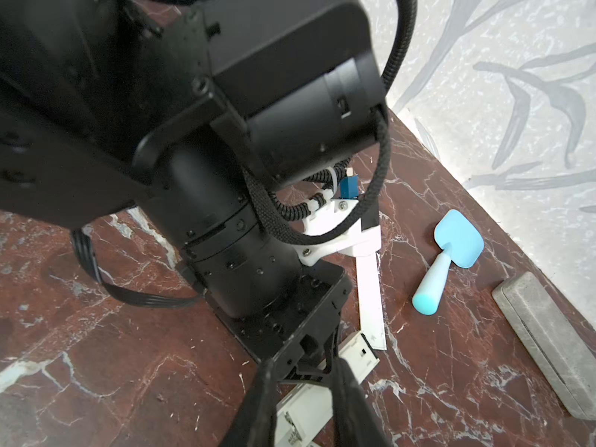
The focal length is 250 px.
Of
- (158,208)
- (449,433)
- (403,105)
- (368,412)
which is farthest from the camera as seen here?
(403,105)

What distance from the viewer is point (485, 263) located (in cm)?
38.8

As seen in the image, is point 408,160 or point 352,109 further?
point 408,160

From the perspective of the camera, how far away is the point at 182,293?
215 mm

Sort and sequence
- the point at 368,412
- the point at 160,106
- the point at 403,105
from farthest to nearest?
the point at 403,105 → the point at 160,106 → the point at 368,412

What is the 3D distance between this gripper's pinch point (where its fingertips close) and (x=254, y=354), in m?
0.040

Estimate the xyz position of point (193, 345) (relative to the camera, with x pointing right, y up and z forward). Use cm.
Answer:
(-8.3, -9.1, 20.0)

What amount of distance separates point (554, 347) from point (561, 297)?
173 mm

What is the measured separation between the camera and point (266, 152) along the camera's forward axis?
99 millimetres

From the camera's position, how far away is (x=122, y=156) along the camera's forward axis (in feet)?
0.270

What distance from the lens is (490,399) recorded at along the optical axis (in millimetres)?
279

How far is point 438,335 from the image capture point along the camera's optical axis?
0.960ft

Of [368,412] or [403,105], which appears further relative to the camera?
[403,105]

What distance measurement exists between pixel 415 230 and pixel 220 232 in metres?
0.318

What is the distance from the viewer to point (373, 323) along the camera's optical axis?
26.5 centimetres

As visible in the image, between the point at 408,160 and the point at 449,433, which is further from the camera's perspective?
the point at 408,160

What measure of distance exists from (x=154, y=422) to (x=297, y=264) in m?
0.143

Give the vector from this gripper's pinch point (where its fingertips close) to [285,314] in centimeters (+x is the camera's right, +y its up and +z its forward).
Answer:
(-0.7, 0.5, 4.3)

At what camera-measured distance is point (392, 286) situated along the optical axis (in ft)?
0.985

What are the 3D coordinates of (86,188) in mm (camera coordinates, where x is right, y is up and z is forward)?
(-63, 10, 76)

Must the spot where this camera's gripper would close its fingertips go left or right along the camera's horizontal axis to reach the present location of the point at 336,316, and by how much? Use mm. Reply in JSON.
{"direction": "right", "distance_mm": 21}

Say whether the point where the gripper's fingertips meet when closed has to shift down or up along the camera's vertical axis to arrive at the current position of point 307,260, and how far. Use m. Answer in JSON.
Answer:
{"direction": "up", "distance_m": 0.029}

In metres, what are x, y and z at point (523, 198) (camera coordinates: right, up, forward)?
(0.406, 0.042, 0.447)

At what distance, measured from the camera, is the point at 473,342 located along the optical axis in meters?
0.307

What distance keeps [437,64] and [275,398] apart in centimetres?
56.3

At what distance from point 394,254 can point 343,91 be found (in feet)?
0.896

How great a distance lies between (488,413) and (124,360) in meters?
0.359
